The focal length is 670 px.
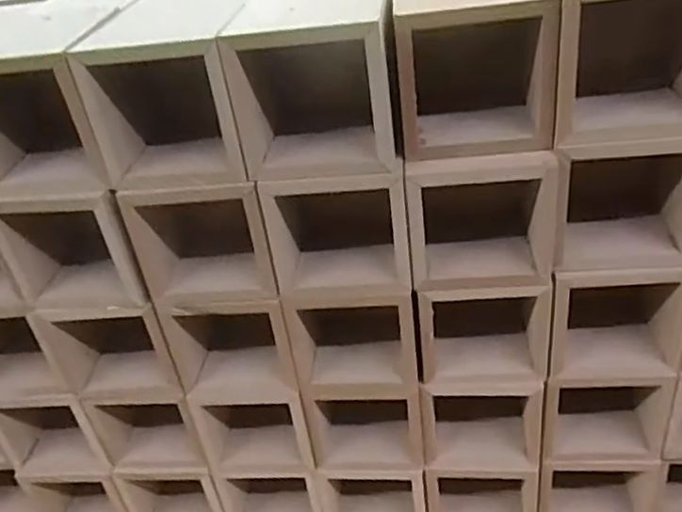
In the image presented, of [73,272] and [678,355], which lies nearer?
[678,355]

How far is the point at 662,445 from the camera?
346 mm

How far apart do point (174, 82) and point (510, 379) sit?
21.6 cm

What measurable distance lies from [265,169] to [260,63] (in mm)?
50

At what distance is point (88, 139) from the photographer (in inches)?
10.89

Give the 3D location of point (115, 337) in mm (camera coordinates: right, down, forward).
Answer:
(-125, 45, 369)

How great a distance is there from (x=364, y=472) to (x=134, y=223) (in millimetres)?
192

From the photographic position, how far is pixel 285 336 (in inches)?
12.67

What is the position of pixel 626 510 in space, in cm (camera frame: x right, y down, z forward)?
(16.7, 14.9, 39.0)

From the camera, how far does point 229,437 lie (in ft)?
1.288

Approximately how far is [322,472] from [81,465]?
0.553 ft

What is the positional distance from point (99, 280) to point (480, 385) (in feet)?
0.682

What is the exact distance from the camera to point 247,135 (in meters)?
0.272

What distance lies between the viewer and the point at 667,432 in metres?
0.342

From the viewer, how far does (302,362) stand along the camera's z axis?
33.3 cm

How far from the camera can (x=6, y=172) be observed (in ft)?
1.004

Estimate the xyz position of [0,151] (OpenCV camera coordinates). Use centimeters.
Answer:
(-15.4, -4.7, 30.2)

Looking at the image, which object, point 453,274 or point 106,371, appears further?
point 106,371

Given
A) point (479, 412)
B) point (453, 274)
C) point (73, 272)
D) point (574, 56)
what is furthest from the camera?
point (479, 412)

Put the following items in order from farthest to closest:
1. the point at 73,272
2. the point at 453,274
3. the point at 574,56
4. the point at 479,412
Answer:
the point at 479,412 → the point at 73,272 → the point at 453,274 → the point at 574,56

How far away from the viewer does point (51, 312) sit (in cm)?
33.0

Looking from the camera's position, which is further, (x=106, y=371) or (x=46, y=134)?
(x=106, y=371)

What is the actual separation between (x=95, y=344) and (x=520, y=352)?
0.741ft
